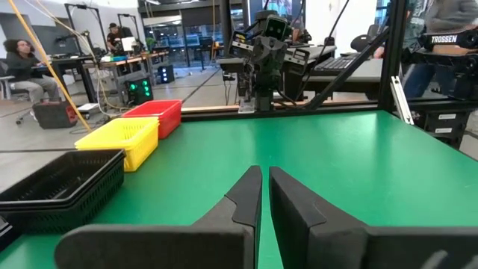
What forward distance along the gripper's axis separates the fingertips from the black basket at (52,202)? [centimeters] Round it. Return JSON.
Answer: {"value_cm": 15}
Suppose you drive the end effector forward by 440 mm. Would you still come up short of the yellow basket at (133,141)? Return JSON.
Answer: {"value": false}
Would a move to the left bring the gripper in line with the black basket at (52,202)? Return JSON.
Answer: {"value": true}
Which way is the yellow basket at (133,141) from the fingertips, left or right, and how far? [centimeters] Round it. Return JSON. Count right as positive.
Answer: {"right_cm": -21}
